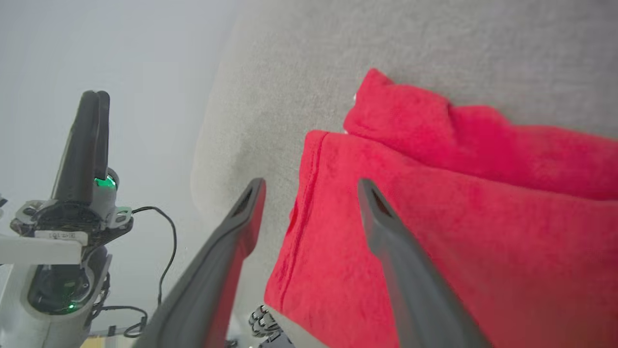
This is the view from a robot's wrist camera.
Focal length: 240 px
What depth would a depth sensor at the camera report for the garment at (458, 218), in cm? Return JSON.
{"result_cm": 11.6}
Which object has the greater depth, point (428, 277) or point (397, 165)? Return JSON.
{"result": "point (397, 165)"}
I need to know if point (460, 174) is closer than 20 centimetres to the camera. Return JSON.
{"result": true}
